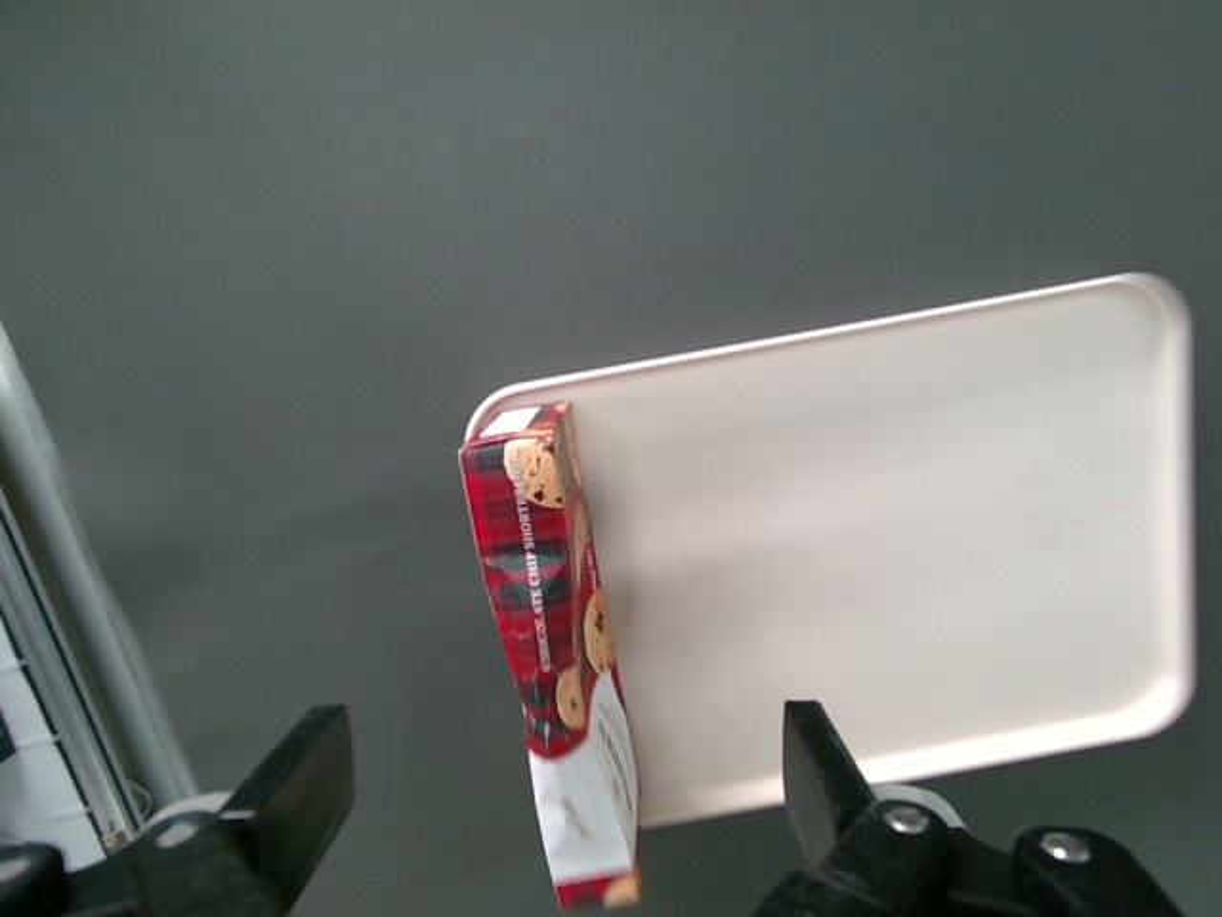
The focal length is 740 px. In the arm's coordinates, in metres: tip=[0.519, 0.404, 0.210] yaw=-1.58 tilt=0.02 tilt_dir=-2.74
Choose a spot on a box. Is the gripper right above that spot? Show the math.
Box: pixel (552, 667)
Where the gripper would land: (575, 586)
Error right in the picture ≈ -0.008 m
Error up in the picture ≈ -0.025 m
Picture right, in the arm's axes = (cos(yaw), sin(yaw)) = (cos(-1.58), sin(-1.58)) = (-0.009, -1.000)
Picture up, in the arm's axes = (-sin(yaw), cos(yaw)) = (1.000, -0.009)
Move = error right × picture right + error up × picture up = -0.008 × (-0.009, -1.000) + (-0.025) × (1.000, -0.009) = (-0.025, 0.008) m
New position = tip + move = (0.519, 0.404) + (-0.025, 0.008) = (0.494, 0.412) m
Length of the move = √((-0.025)² + 0.008²) = 0.026 m
Lined up (within 0.02 m)? 0.026 ≥ 0.02, so no
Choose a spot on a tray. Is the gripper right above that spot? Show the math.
Tray: pixel (915, 556)
Where the gripper would land: (575, 586)
Error right in the picture ≈ 0.155 m
Error up in the picture ≈ -0.025 m (measured parallel to the ground, though from here the point appears above the landing spot)
Picture right, in the arm's axes = (cos(yaw), sin(yaw)) = (cos(-1.58), sin(-1.58)) = (-0.009, -1.000)
Picture up, in the arm's axes = (-sin(yaw), cos(yaw)) = (1.000, -0.009)
Move = error right × picture right + error up × picture up = 0.155 × (-0.009, -1.000) + (-0.025) × (1.000, -0.009) = (-0.026, -0.155) m
New position = tip + move = (0.519, 0.404) + (-0.026, -0.155) = (0.493, 0.249) m
Length of the move = √((-0.026)² + (-0.155)²) = 0.157 m
Lined up (within 0.02 m)? 0.157 ≥ 0.02, so no
